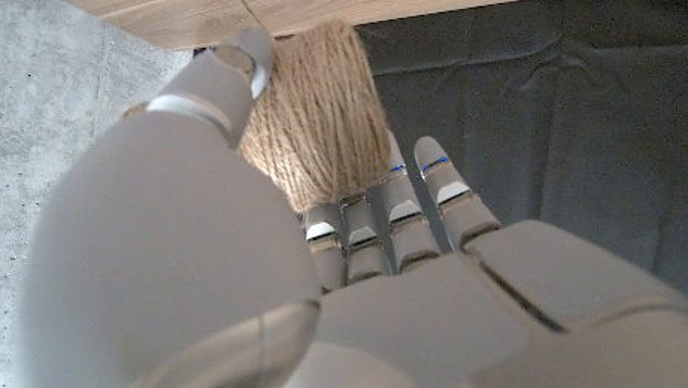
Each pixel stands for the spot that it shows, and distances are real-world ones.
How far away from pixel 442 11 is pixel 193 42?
0.56 m

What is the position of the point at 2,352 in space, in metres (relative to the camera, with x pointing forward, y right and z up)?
(0.609, -0.685, -0.293)

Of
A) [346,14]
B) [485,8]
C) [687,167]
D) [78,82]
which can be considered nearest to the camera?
[687,167]

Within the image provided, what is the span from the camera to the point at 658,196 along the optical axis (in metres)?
0.38

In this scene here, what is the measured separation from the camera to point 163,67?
840 mm

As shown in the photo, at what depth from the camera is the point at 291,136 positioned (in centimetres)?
12.6

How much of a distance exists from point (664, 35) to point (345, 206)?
1.521ft

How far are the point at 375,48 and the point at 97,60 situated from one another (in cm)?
61.9

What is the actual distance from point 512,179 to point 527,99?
0.319 feet

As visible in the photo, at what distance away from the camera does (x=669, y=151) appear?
38.2 centimetres

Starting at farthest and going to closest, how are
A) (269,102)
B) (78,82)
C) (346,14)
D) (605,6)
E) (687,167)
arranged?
1. (78,82)
2. (346,14)
3. (605,6)
4. (687,167)
5. (269,102)

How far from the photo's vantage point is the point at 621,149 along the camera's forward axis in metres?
0.40

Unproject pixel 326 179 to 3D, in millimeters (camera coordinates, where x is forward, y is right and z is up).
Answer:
(131, -8, 5)

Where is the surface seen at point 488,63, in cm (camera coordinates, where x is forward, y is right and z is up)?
(47.9, 19.7, 16.5)

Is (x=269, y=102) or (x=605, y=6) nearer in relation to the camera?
(x=269, y=102)

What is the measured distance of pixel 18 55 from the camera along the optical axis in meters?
0.59

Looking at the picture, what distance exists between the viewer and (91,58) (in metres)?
0.69

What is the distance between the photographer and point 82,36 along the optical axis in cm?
67.7

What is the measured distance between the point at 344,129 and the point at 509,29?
0.45 meters

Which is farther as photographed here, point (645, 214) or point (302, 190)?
point (645, 214)

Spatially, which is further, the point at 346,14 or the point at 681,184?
the point at 346,14

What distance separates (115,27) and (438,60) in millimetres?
720

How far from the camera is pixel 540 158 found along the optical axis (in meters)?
0.44
